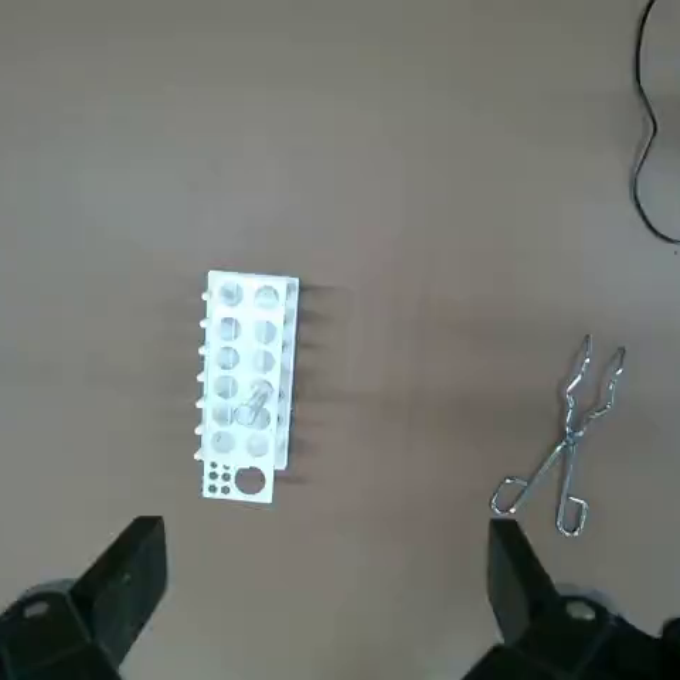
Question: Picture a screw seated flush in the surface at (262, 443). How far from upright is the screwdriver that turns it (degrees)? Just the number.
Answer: 2

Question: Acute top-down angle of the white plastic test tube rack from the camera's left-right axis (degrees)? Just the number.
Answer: 85

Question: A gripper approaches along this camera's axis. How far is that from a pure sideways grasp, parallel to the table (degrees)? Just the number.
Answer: 81

